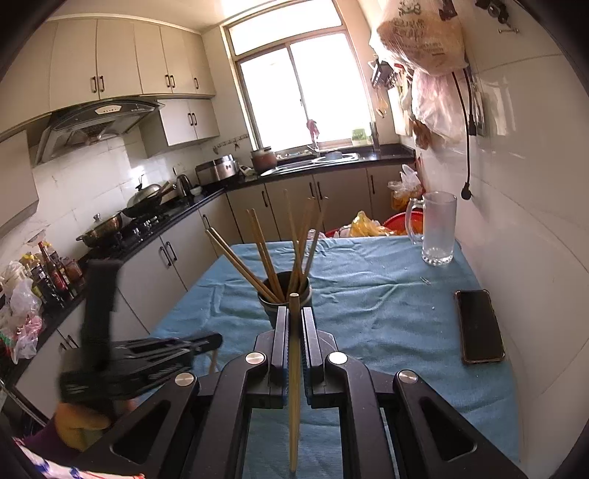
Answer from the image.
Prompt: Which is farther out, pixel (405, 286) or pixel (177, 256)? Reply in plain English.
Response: Pixel (177, 256), it's more distant.

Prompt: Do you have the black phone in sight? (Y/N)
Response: Y

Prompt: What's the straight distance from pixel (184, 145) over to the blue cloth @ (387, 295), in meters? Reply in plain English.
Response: Close to 2.075 m.

